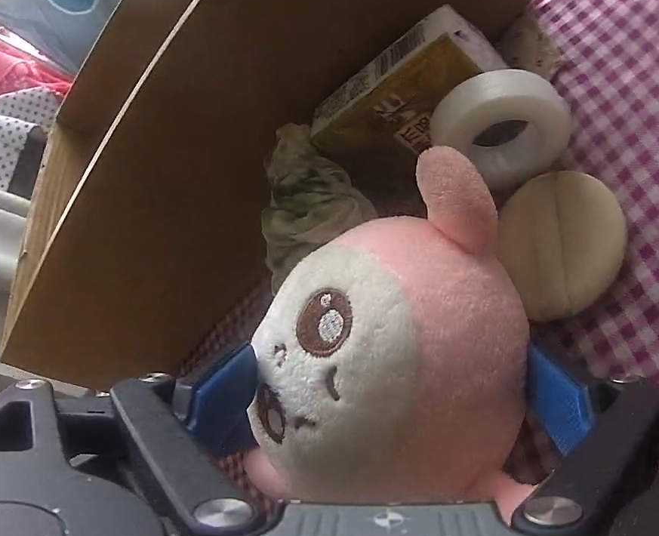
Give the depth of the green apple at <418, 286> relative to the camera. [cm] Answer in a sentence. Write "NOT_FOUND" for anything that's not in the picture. NOT_FOUND
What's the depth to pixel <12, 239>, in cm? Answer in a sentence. The distance from the camera to pixel <12, 239> is 119.1 centimetres.
